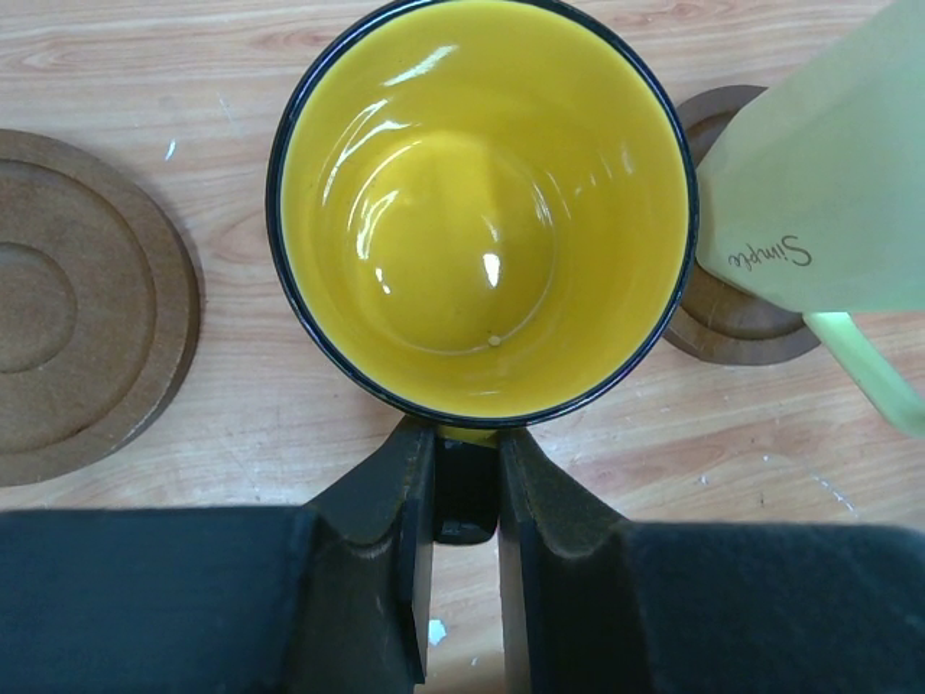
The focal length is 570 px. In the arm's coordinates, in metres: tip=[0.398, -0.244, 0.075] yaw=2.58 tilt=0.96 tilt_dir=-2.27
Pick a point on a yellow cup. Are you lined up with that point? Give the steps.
Yellow cup: pixel (483, 181)
Where the gripper would land if lowered straight down: (468, 422)
Offset right in the picture ≈ 0.001 m
Offset up in the picture ≈ 0.063 m
Picture right, in the arm's axes = (cos(yaw), sin(yaw)) = (cos(2.58), sin(2.58)) = (-0.846, 0.533)
Picture up, in the arm's axes = (-sin(yaw), cos(yaw)) = (-0.533, -0.846)
Move = offset right × picture right + offset up × picture up = 0.001 × (-0.846, 0.533) + 0.063 × (-0.533, -0.846) = (-0.034, -0.053) m
Target = tip + move = (0.398, -0.244) + (-0.034, -0.053) = (0.364, -0.297) m
Length of the move = √((-0.034)² + (-0.053)²) = 0.063 m
Lined up (within 0.02 m)? 0.063 ≥ 0.02, so no
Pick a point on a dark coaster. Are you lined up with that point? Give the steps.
Dark coaster: pixel (97, 278)
Where the gripper would land if lowered straight down: (468, 422)
Offset right in the picture ≈ -0.113 m
Offset up in the picture ≈ 0.042 m
Picture right, in the arm's axes = (cos(yaw), sin(yaw)) = (cos(2.58), sin(2.58)) = (-0.846, 0.533)
Picture up, in the arm's axes = (-sin(yaw), cos(yaw)) = (-0.533, -0.846)
Move = offset right × picture right + offset up × picture up = -0.113 × (-0.846, 0.533) + 0.042 × (-0.533, -0.846) = (0.073, -0.096) m
Target = tip + move = (0.398, -0.244) + (0.073, -0.096) = (0.471, -0.340) m
Length of the move = √(0.073² + (-0.096)²) = 0.121 m
Lined up (within 0.02 m)? 0.121 ≥ 0.02, so no
